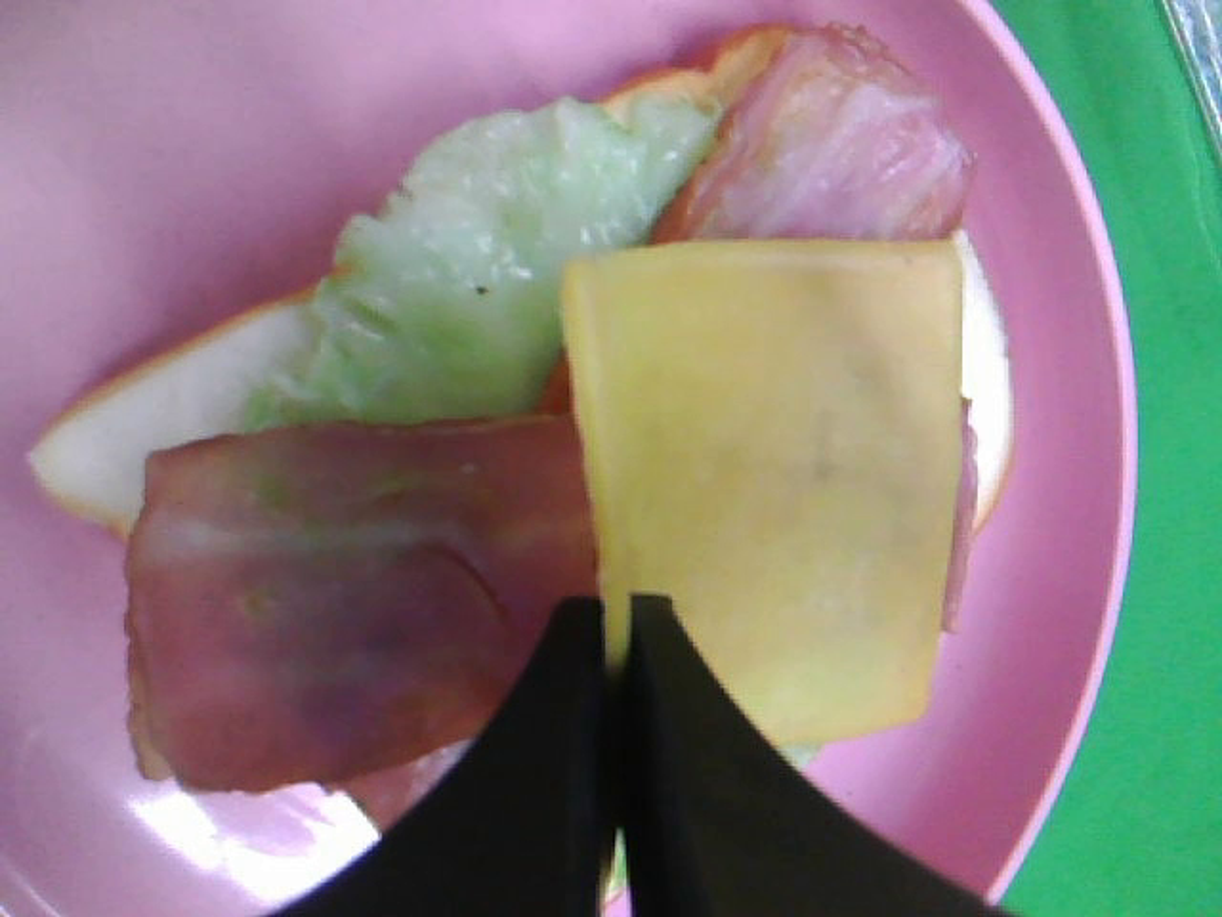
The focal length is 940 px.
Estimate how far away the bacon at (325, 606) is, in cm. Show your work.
True size ~ 5.0 cm
Edges: (128, 615), (566, 595)
Size in the image = sqrt((566 - 128)**2 + (615 - 595)**2) = 438 px
Distance = focal length * true size / size in the image = 940 * 5.0 / 438 = 10.7 cm
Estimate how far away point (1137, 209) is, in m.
0.209
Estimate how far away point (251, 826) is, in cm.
14.6
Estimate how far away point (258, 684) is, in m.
0.108
